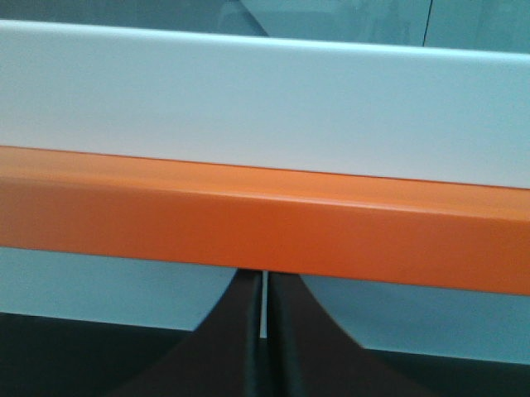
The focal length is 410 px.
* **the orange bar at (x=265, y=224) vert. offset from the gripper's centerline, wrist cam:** up by 2.7 cm
